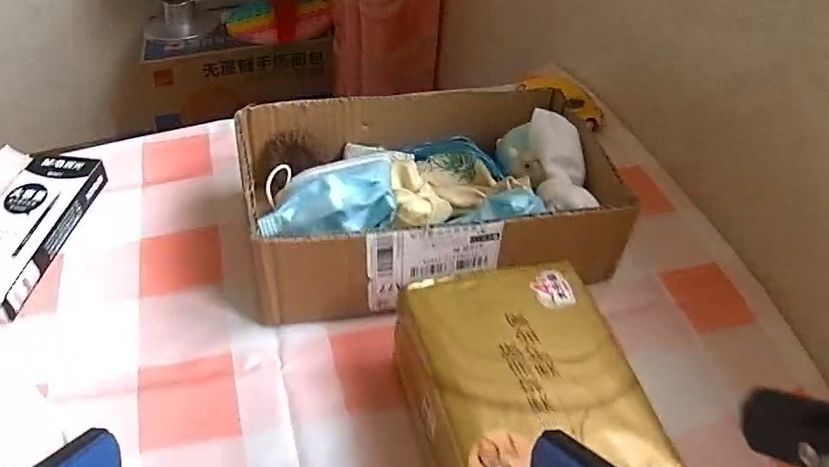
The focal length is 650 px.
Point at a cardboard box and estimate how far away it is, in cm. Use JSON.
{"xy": [325, 276], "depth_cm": 34.8}
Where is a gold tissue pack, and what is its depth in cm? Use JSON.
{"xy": [514, 355], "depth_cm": 28.1}
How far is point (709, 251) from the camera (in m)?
0.408
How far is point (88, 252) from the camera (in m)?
0.432
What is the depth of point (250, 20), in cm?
110.3
